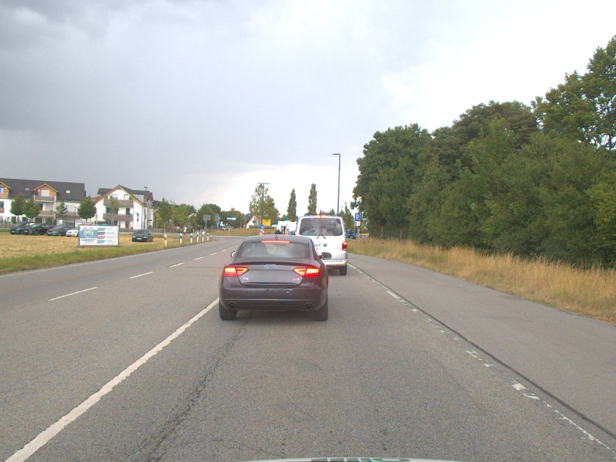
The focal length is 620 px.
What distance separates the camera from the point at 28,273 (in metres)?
21.2

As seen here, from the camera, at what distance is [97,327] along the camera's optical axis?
9666mm

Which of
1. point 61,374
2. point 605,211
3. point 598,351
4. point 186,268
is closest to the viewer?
point 61,374

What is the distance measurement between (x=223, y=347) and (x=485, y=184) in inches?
1097

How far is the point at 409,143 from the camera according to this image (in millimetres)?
73544

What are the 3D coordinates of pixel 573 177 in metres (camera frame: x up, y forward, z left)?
(2.06, 24.66, -10.67)

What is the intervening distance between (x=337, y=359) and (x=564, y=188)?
66.9 ft

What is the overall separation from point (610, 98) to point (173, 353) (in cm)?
3516

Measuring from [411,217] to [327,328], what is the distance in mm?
40372

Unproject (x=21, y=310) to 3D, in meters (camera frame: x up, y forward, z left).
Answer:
(-1.39, 11.66, 5.28)

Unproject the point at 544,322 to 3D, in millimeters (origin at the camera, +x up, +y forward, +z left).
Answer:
(-1591, 11211, -4314)

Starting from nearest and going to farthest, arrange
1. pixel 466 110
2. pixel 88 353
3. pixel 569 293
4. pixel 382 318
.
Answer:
1. pixel 88 353
2. pixel 382 318
3. pixel 569 293
4. pixel 466 110

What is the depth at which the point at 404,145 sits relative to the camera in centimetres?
7636

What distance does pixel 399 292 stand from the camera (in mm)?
15777

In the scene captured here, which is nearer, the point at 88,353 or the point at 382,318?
the point at 88,353

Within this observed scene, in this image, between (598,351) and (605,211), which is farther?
(605,211)

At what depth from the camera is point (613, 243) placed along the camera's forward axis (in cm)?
2162

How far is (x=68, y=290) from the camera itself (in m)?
15.3

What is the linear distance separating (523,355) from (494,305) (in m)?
6.27

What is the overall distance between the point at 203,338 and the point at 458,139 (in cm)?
4829

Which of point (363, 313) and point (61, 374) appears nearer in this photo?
point (61, 374)

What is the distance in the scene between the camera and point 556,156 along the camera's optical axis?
2767cm

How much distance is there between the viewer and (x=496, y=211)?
31.3 m
